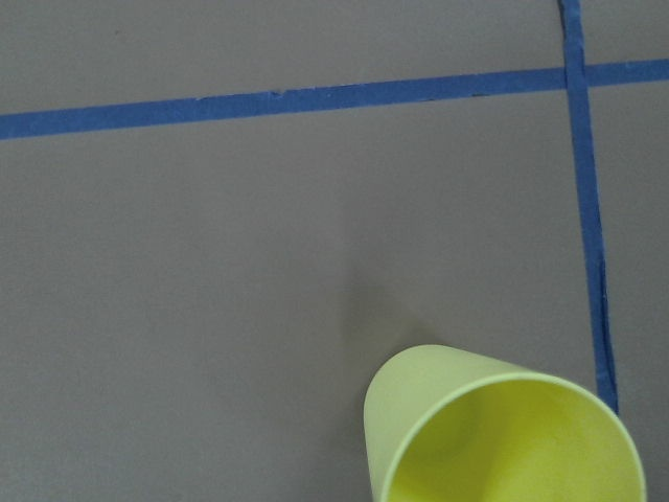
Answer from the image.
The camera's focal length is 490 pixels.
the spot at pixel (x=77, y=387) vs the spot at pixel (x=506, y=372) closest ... The spot at pixel (x=506, y=372).
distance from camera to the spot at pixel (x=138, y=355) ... 20.1 cm.
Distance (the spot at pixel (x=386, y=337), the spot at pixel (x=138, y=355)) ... 10.4 cm.
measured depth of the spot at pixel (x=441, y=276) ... 21.3 cm.
